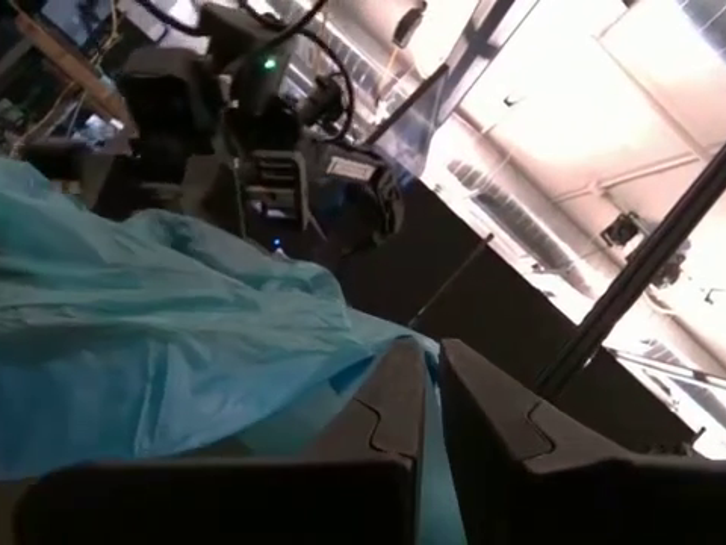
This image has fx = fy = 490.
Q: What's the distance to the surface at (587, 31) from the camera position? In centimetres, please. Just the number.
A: 262.9
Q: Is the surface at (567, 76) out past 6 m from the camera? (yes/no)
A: No.
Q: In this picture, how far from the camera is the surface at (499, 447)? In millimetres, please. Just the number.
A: 63
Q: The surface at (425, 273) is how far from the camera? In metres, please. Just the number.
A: 3.035
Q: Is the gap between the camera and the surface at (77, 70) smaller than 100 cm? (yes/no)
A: No.
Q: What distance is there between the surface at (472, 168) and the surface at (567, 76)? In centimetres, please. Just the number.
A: 116.1
